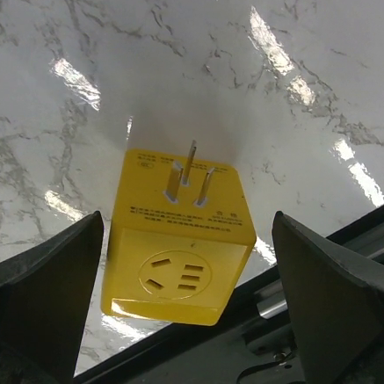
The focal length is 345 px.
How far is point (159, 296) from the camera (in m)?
0.149
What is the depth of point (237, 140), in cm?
17.9
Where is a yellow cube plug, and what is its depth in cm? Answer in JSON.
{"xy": [175, 245], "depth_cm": 13.2}
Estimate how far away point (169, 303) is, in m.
0.152
